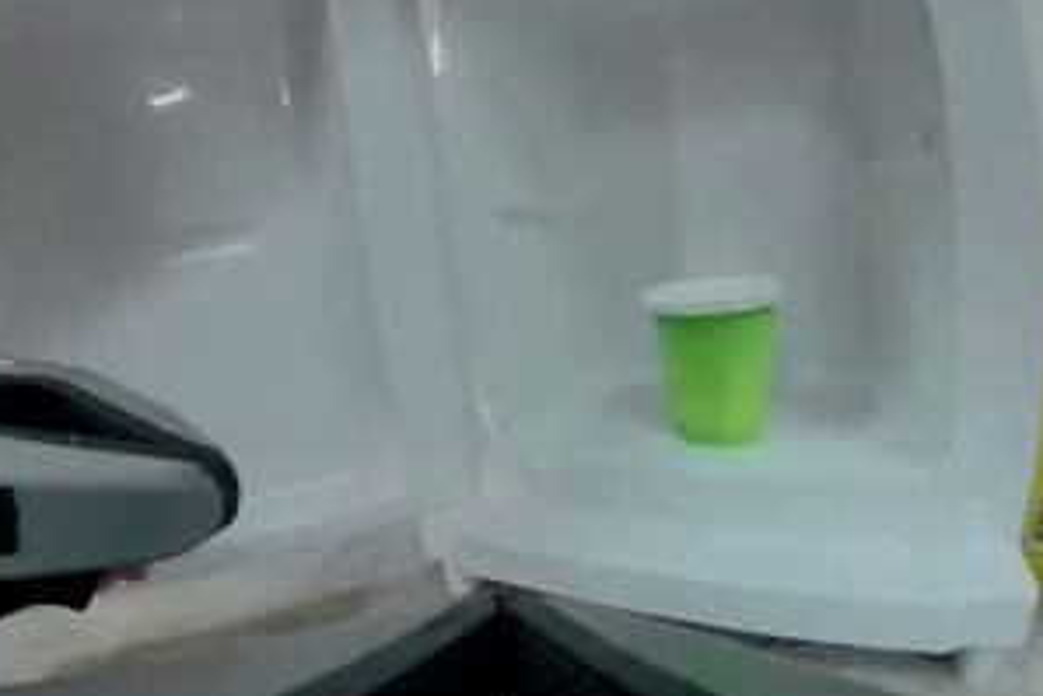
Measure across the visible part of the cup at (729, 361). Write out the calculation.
True size ~ 5.6 cm
Opposite edges: (663, 361), (775, 361)
Size in pixels = 775 - 663 = 112 px
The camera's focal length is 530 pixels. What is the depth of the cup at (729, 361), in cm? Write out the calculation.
Depth = focal length * true size / size in pixels = 530 * 5.6 / 112 = 26.5 cm
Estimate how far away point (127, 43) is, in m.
0.220
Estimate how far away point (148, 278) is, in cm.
24.4
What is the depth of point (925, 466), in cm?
18.7
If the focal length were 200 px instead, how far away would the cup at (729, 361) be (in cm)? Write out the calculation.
Depth = focal length * true size / size in pixels = 200 * 5.6 / 112 = 10.0 cm
